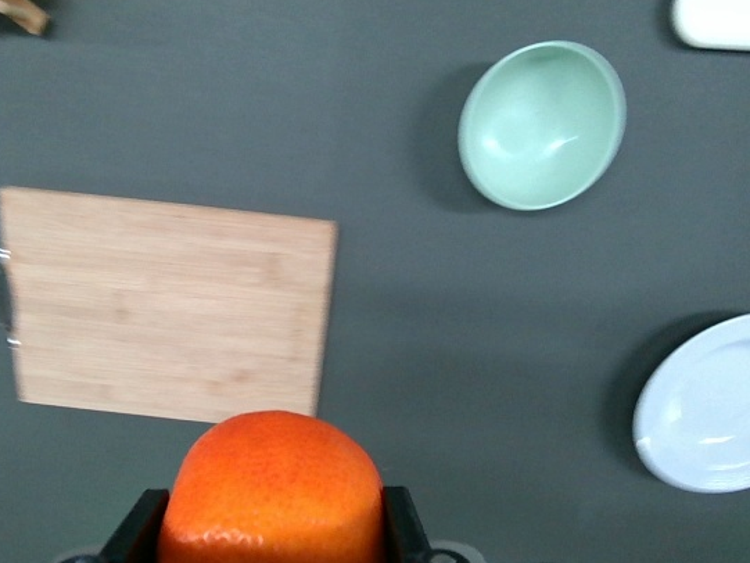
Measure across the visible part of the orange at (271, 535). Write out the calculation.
Physical span ≈ 5.7 cm
Edges: (160, 535), (383, 535)
Apparent span = 383 - 160 = 223 px
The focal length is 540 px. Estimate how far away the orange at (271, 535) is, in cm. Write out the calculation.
Distance from the camera = focal length * physical span / apparent span = 540 * 5.7 / 223 = 13.8 cm
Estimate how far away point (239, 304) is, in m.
0.560
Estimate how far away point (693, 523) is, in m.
0.666
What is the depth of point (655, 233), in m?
0.538
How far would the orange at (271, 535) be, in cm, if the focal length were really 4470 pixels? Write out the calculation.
Distance from the camera = focal length * physical span / apparent span = 4470 * 5.7 / 223 = 114.3 cm
